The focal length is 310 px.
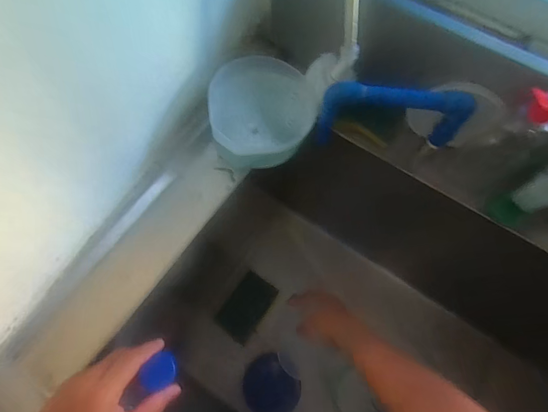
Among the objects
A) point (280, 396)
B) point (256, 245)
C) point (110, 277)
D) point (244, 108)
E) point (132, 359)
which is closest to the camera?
point (132, 359)

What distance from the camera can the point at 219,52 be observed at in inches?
17.30

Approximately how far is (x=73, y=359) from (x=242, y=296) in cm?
37.3

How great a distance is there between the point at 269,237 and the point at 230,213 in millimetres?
121

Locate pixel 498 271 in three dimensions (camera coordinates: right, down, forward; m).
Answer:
(0.485, 0.141, 0.670)

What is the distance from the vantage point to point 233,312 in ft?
2.238

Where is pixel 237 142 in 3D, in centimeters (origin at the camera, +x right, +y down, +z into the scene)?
(-4.8, -8.2, 40.1)

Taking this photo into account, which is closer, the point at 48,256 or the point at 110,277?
the point at 48,256

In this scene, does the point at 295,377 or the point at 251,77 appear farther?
the point at 295,377

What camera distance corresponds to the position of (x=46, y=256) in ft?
1.115

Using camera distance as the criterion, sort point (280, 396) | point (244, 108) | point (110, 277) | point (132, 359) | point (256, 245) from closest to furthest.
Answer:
point (132, 359) < point (110, 277) < point (244, 108) < point (280, 396) < point (256, 245)

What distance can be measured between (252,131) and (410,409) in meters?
0.371

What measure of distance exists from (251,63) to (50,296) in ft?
1.273

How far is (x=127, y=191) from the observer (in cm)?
40.4

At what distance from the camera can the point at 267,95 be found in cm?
43.3

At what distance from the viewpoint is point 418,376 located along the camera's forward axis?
0.349 metres

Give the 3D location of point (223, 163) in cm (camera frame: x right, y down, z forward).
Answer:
(-7.4, -6.3, 45.3)

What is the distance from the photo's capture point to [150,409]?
1.019 ft

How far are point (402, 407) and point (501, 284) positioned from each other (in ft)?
1.594

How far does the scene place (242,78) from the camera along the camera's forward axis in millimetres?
431

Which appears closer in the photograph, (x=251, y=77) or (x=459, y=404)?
(x=459, y=404)

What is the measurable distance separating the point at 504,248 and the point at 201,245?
668mm

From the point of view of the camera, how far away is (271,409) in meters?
0.633
